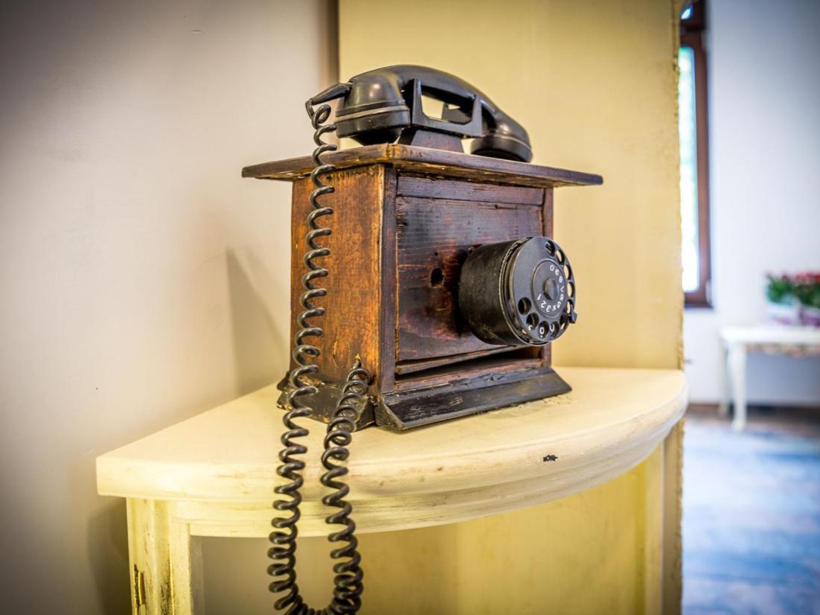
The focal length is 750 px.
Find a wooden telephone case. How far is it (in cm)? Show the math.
Location: (417, 275)
Edge pixels: (405, 147), (431, 421)
Apparent size = √((431 − 405)² + (421 − 147)²) = 275 px
Actual size ≈ 26.7 cm
Depth = focal length × actual size ÷ apparent size = 750 × 26.7 ÷ 275 = 72.8 cm
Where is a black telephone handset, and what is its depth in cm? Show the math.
Location: (406, 115)
Edge pixels: (318, 94), (528, 135)
Apparent size = √((528 − 318)² + (135 − 94)²) = 214 px
Actual size ≈ 21.3 cm
Depth = focal length × actual size ÷ apparent size = 750 × 21.3 ÷ 214 = 74.6 cm
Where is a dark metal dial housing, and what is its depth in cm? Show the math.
Location: (518, 292)
Edge pixels: (457, 293), (574, 290)
Apparent size = √((574 − 457)² + (293 − 290)²) = 117 px
Actual size ≈ 11.3 cm
Depth = focal length × actual size ÷ apparent size = 750 × 11.3 ÷ 117 = 72.4 cm
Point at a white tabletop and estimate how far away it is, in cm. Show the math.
Location: (411, 459)
Edge pixels: (97, 478), (678, 421)
Apparent size = √((678 − 97)² + (478 − 421)²) = 584 px
Actual size ≈ 50.7 cm
Depth = focal length × actual size ÷ apparent size = 750 × 50.7 ÷ 584 = 65.1 cm
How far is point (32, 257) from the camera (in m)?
0.62
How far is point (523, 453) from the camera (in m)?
0.64
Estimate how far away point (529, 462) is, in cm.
64.1
